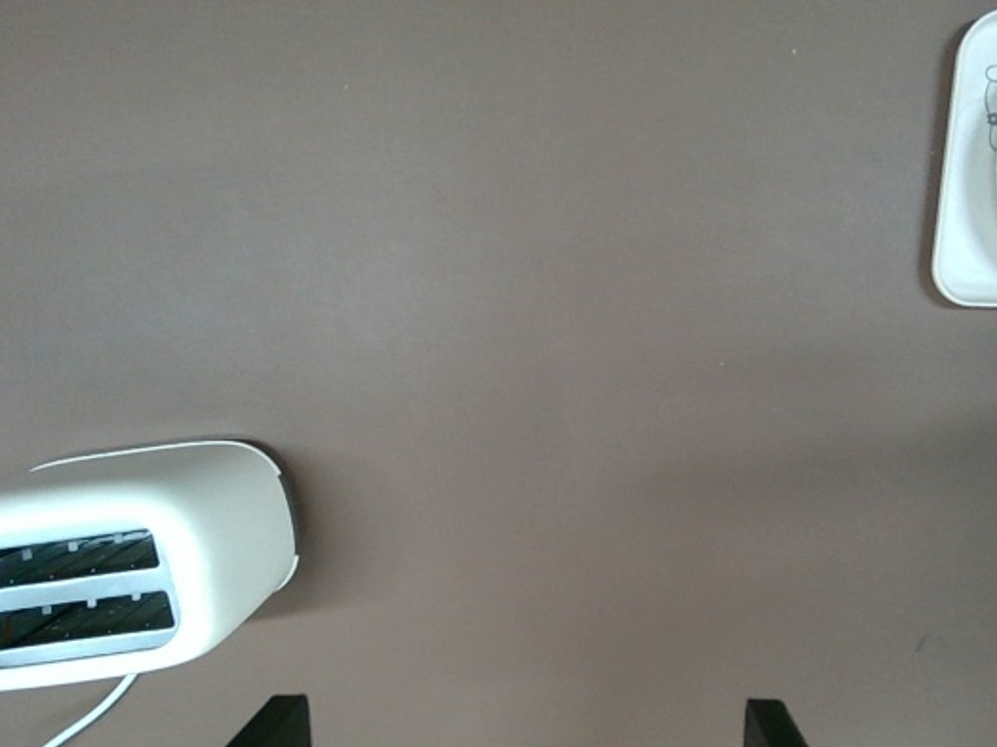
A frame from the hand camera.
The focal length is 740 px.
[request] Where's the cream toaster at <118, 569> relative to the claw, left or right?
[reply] left
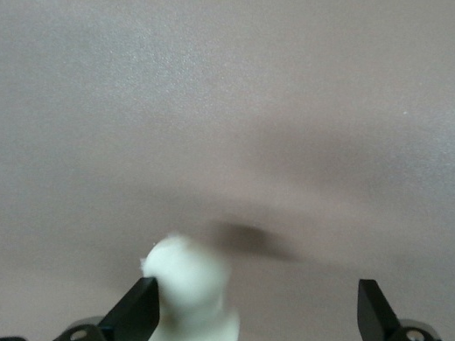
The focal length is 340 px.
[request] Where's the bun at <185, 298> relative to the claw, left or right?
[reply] left
